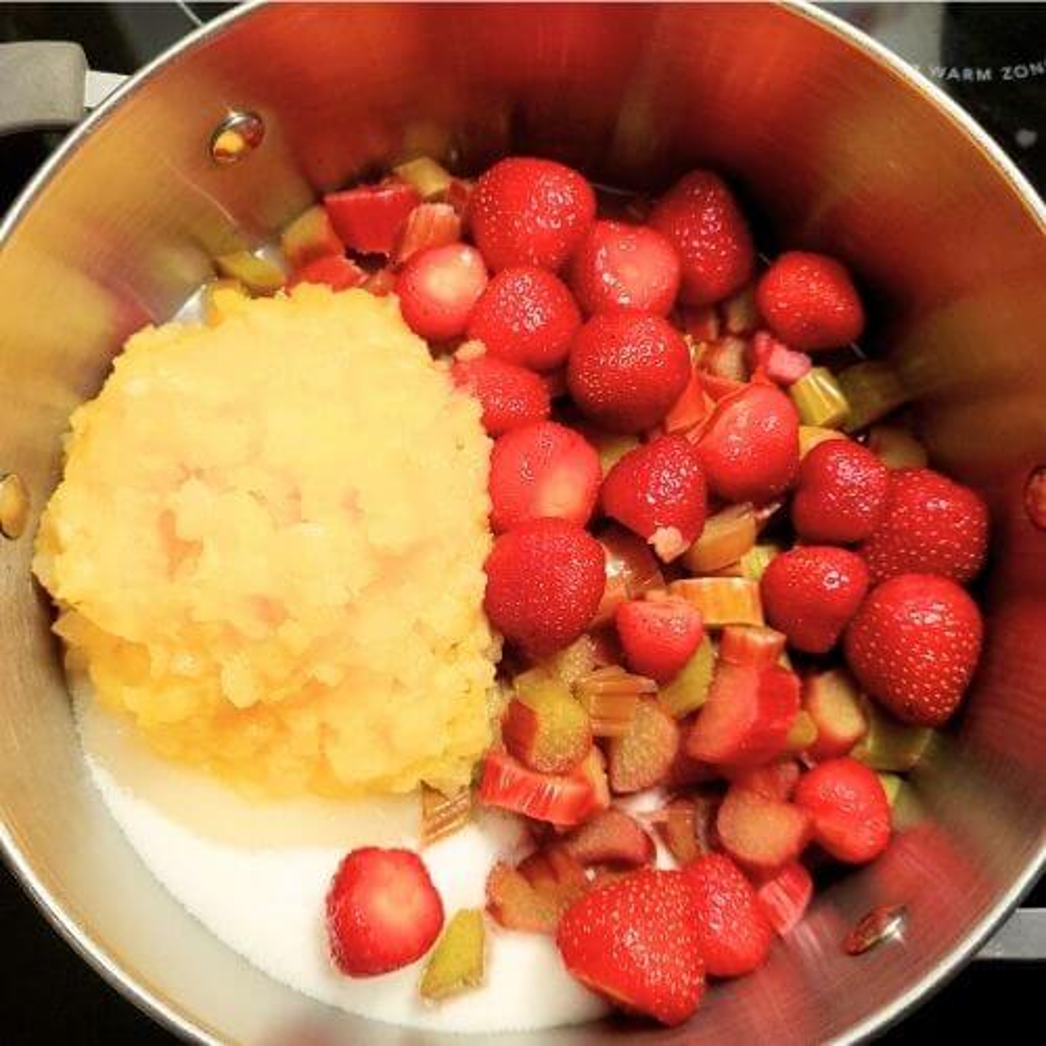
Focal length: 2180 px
Question: I'd like to know the width of the green rhubarb piece located at (x=457, y=957). I need it in cm. Just the number.
Answer: 1.3

Question: The red strawberry located at (x=915, y=647): how wide (cm)? Just the number.
Answer: 3.4

Question: how wide the whole strawberry located at (x=639, y=944) is (cm)? Just the number.
Answer: 3.8

Question: I want to know how far the red strawberry located at (x=915, y=647) is from the camera. I need it in cm. Just the number.
Answer: 55.2

Question: The green rhubarb piece located at (x=457, y=957), length end to end (cm)? Just the number.
Answer: 2.5

Question: the depth at the green rhubarb piece located at (x=457, y=957) (cm)? Just the number.
Answer: 54.4

Question: Any idea how wide the crushed pineapple is (cm)? Just the number.
Answer: 11.2

Question: From the camera, how far is the whole strawberry located at (x=639, y=944) (cm)? Just the number.
Answer: 52.6

